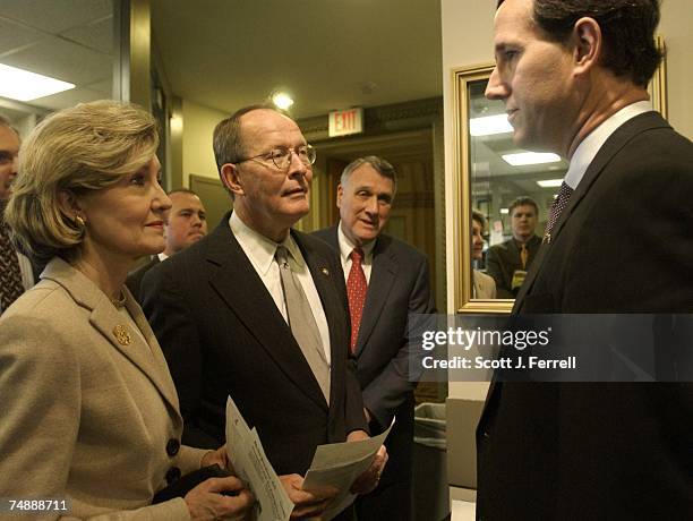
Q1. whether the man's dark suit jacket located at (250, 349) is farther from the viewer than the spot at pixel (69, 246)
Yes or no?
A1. yes

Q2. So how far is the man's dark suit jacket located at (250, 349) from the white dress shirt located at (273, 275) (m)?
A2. roughly 0.178 metres

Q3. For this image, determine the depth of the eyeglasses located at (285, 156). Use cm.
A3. roughly 148.2 centimetres

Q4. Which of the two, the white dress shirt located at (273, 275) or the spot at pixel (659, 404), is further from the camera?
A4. the white dress shirt located at (273, 275)

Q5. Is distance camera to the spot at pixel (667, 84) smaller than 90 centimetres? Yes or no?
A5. no

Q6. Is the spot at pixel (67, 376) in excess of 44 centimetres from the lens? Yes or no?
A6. yes

